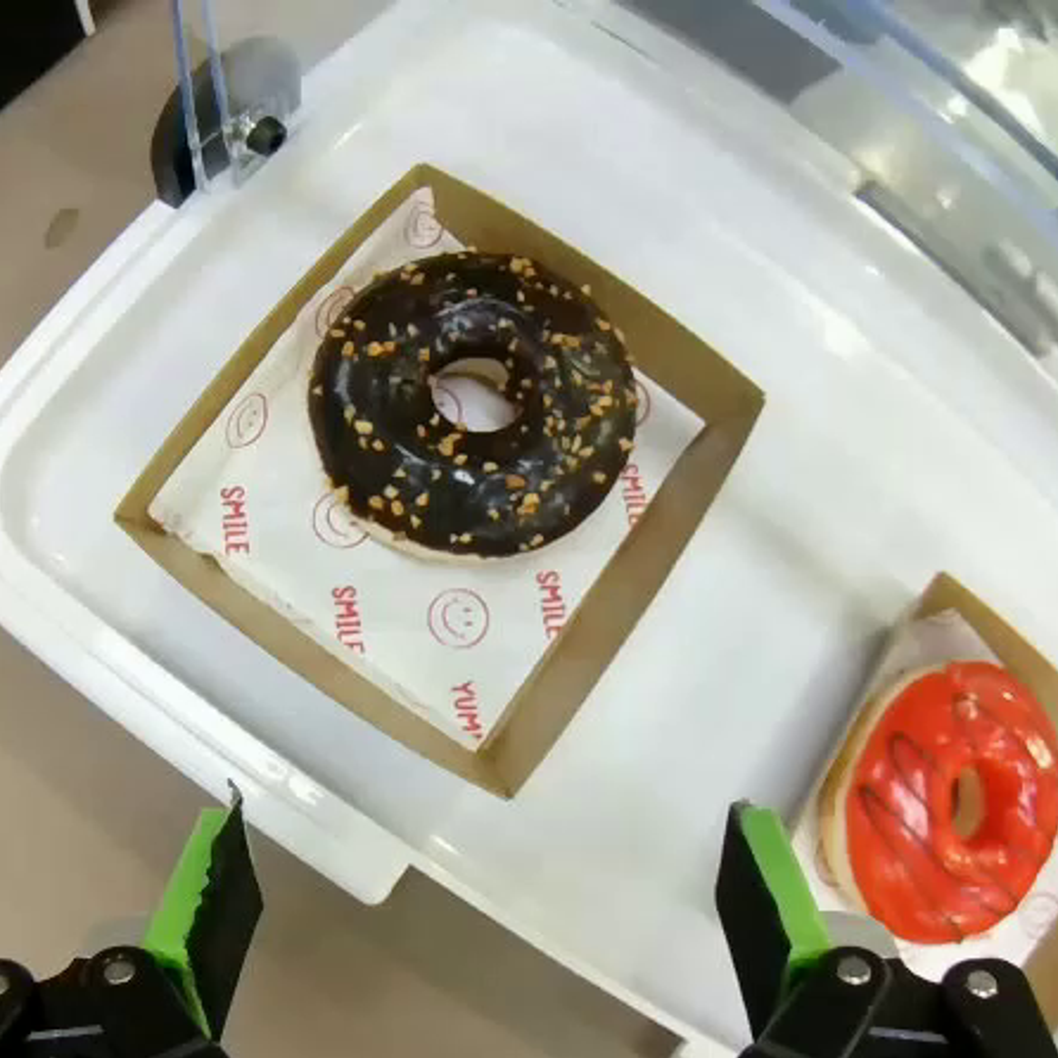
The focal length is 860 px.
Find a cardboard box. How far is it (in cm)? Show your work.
Location: (674, 357)
Edge pixels: (300, 675), (594, 263)
Size in the image = √((594 - 300)² + (675 - 263)²) = 506 px
Actual size ≈ 14.9 cm
Depth = focal length · actual size / size in the image = 860 · 14.9 / 506 = 25.3 cm
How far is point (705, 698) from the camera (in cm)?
25.9
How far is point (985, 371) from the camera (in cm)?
29.7
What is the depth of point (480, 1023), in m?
0.240
